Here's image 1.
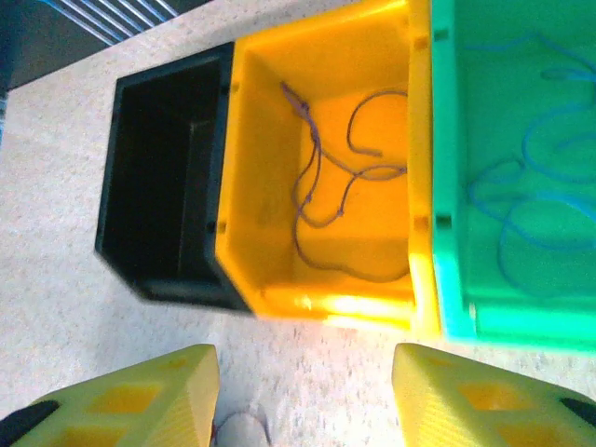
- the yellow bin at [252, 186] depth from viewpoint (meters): 0.234
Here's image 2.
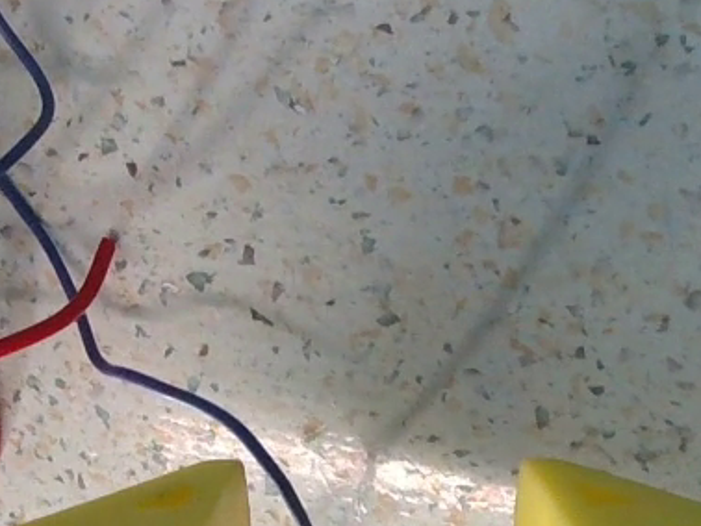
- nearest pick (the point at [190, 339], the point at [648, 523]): point at [648, 523]
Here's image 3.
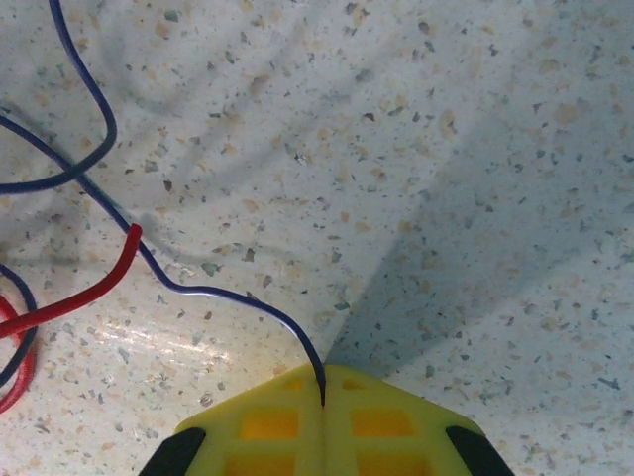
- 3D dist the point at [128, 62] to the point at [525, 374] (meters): 0.114
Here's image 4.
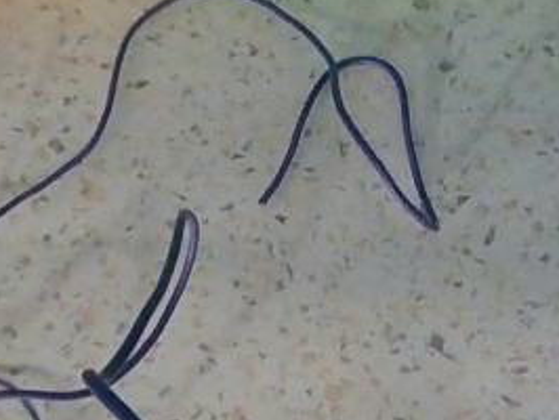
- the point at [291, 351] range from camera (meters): 0.202
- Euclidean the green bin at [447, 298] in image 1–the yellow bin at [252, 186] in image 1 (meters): 0.132
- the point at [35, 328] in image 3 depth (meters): 0.096
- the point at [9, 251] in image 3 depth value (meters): 0.093
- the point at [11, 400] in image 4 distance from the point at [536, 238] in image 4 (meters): 0.138
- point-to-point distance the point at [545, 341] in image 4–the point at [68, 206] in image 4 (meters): 0.124
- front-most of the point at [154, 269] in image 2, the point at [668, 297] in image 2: point at [668, 297] in image 2
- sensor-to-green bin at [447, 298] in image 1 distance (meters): 0.170
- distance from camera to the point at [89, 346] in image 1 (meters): 0.384
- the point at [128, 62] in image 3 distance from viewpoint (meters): 0.083
